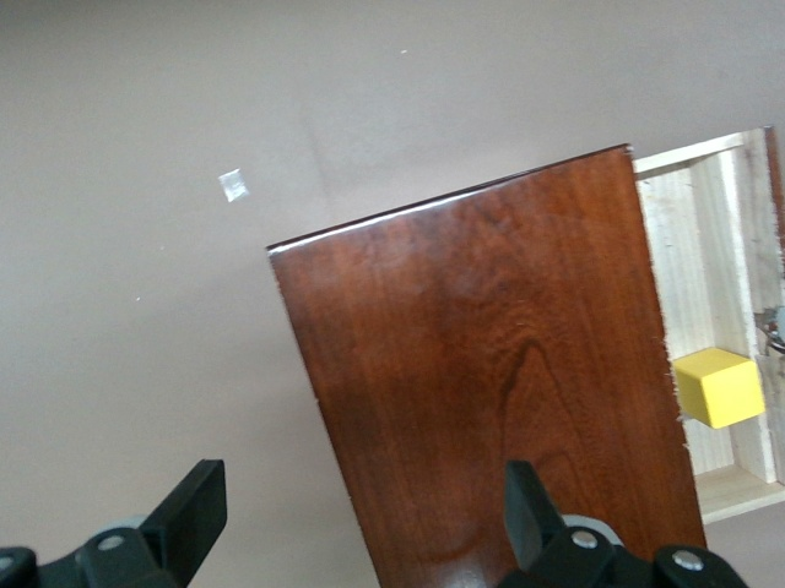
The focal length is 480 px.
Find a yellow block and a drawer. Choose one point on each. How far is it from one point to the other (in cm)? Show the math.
Yellow block: at (719, 386), depth ~ 39.6 cm
Drawer: at (704, 234), depth ~ 41.5 cm
Difference in the image plane ~ 13.0 cm
Depth difference = 41.5 - 39.6 = 1.9 cm
Distance = sqrt(difference in the image plane**2 + depth difference**2) = sqrt(13.0**2 + 1.9**2) = 13.1 cm
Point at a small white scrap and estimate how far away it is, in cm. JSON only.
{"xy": [234, 186], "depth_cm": 51.2}
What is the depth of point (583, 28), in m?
0.51
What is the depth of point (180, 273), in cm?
52.4
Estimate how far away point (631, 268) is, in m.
0.33
